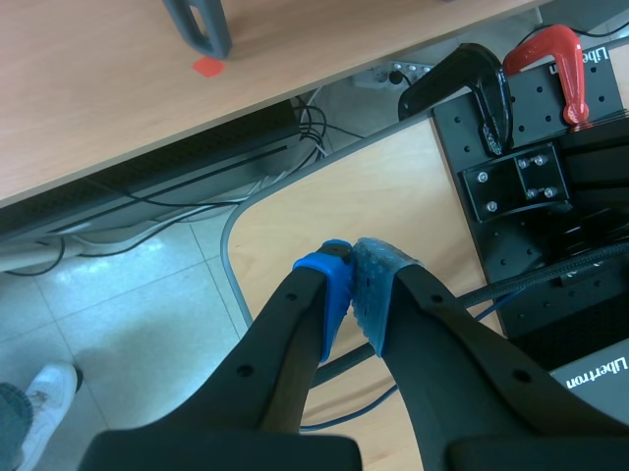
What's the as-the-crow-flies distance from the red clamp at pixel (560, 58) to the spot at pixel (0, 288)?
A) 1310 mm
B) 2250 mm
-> A
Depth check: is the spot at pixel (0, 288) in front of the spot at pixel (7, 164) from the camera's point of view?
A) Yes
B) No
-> B
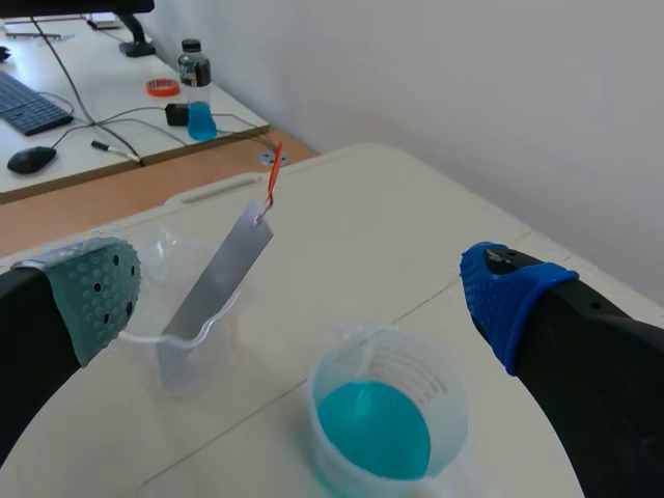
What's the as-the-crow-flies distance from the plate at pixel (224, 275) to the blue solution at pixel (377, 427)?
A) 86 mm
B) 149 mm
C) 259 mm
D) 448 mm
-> B
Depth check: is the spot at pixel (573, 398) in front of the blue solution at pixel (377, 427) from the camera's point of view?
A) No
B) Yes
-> B
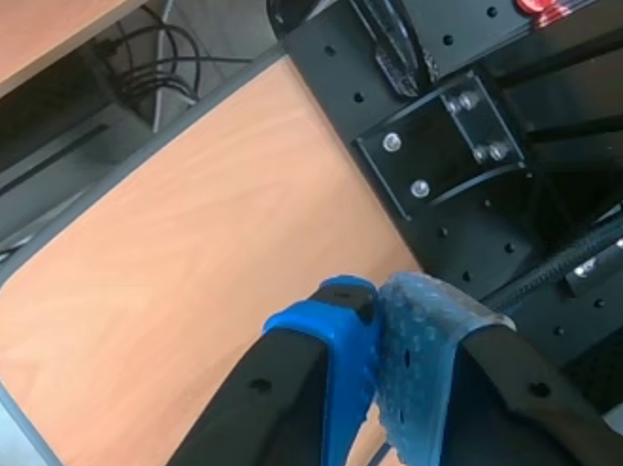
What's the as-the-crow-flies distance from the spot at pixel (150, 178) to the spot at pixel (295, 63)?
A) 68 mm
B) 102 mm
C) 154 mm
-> B
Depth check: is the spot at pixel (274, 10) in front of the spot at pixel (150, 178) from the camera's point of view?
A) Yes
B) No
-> B
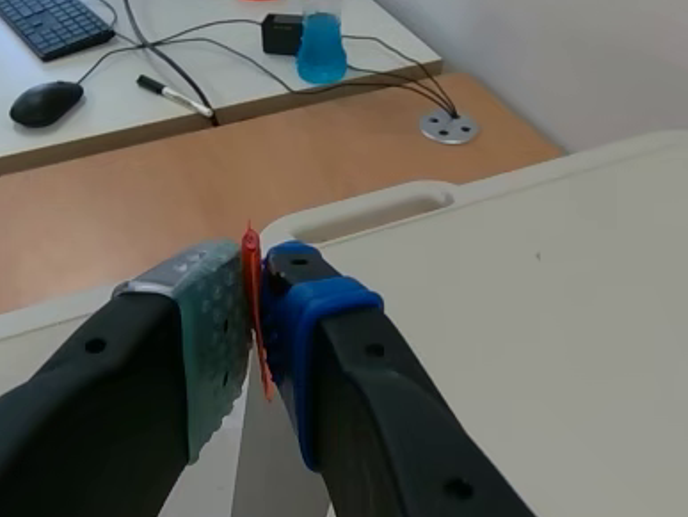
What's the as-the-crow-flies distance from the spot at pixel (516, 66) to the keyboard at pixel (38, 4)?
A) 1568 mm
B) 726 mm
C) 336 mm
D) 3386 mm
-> B
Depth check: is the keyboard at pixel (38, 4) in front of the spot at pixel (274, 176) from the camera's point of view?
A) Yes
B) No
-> B
